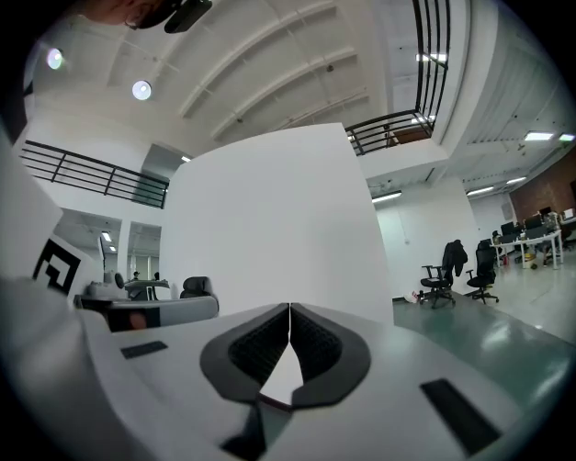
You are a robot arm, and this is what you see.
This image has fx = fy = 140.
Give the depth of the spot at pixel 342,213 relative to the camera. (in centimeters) About 64.2 centimeters
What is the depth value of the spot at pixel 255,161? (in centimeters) About 100.7 centimeters
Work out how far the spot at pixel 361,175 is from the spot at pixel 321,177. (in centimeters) About 21.4 centimeters
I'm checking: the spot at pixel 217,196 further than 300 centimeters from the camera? No
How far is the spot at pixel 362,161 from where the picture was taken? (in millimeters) About 1936 millimeters
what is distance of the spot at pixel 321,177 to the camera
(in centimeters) About 72.4 centimeters
